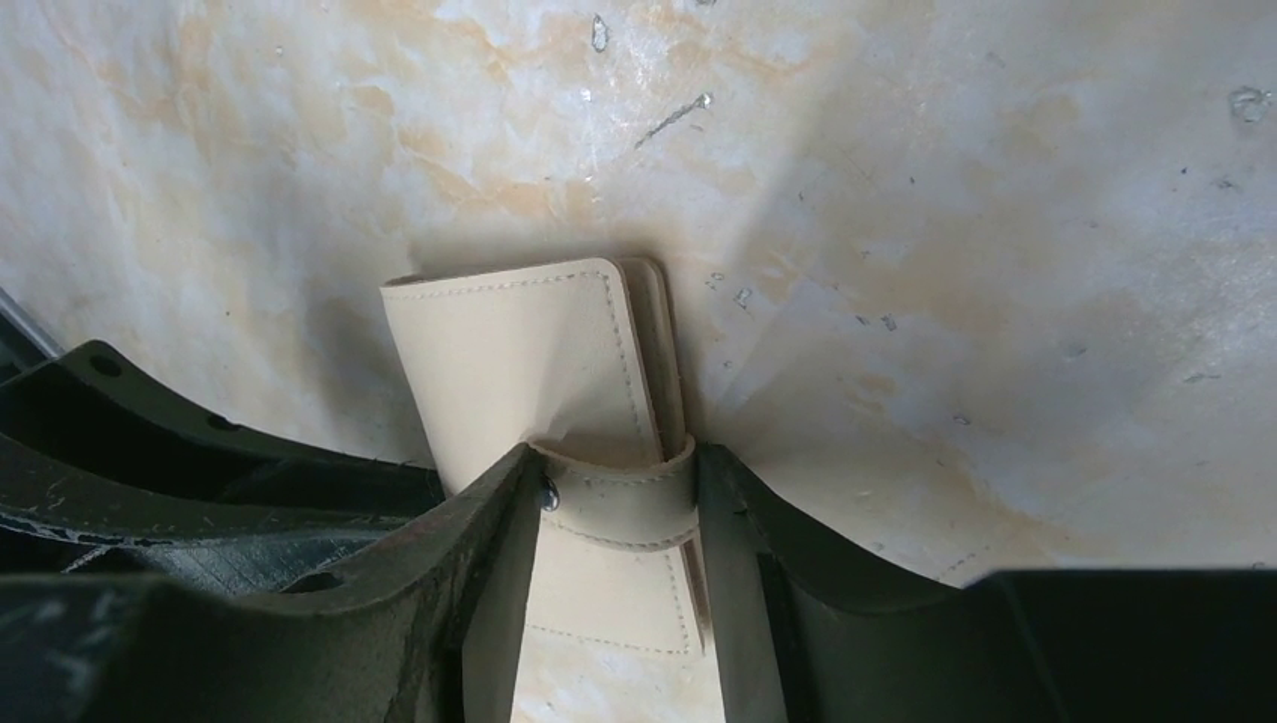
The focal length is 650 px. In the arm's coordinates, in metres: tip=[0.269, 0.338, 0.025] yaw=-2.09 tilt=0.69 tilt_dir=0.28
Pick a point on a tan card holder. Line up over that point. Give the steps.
Tan card holder: at (533, 347)
Going straight down, the gripper lands at: (621, 455)
Error right in the picture: about -0.022 m
Error up in the picture: about 0.023 m
Picture right, in the arm's axes = (cos(yaw), sin(yaw)) = (cos(-2.09), sin(-2.09)) = (-0.496, -0.868)
Picture up, in the arm's axes = (-sin(yaw), cos(yaw)) = (0.868, -0.496)
Move = error right * picture right + error up * picture up = -0.022 * (-0.496, -0.868) + 0.023 * (0.868, -0.496) = (0.031, 0.008) m
Target = tip + move = (0.269, 0.338) + (0.031, 0.008) = (0.300, 0.346) m
Length of the move = sqrt(0.031^2 + 0.008^2) = 0.032 m
Already lined up (within 0.02 m)? 0.032 >= 0.02, so no
